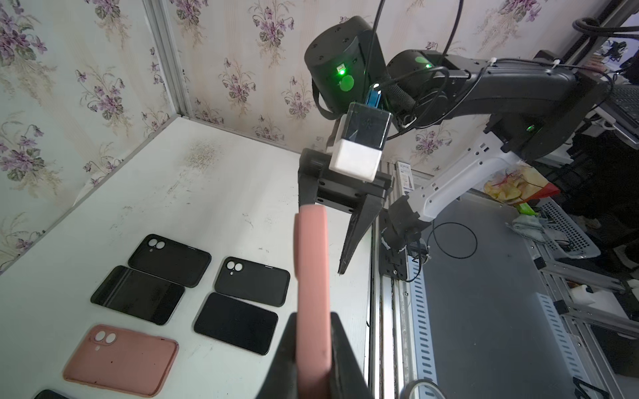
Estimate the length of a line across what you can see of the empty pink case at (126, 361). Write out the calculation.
Physical span ≈ 15.8 cm
Endpoints: (75, 350), (169, 371)
Span in pixels = √((169 - 75)² + (371 - 350)²) = 96 px
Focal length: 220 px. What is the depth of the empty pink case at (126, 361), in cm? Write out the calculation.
Depth = focal length × physical span / span in pixels = 220 × 15.8 / 96 = 36.2 cm
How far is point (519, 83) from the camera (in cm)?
27.2
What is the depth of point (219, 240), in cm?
53.5
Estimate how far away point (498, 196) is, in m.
0.80
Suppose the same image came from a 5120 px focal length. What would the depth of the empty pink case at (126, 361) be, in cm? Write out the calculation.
Depth = focal length × physical span / span in pixels = 5120 × 15.8 / 96 = 842.7 cm
